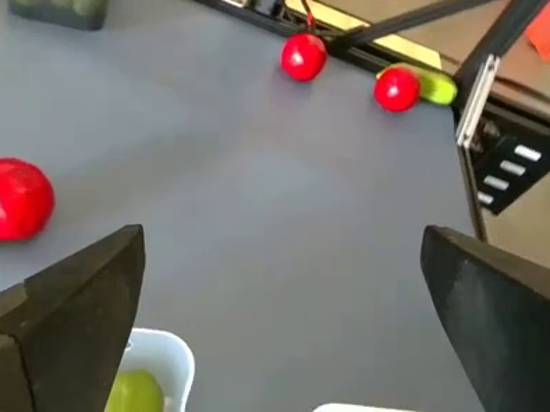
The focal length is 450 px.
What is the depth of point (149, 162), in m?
0.50
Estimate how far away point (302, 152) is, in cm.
58.6
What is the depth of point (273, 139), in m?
0.58
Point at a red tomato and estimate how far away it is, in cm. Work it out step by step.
Location: (10, 194)
Endpoints: (9, 157), (9, 240)
Apparent size = 240 - 157 = 83 px
Real size ~ 6.8 cm
Depth = focal length * real size / apparent size = 450 * 6.8 / 83 = 36.9 cm
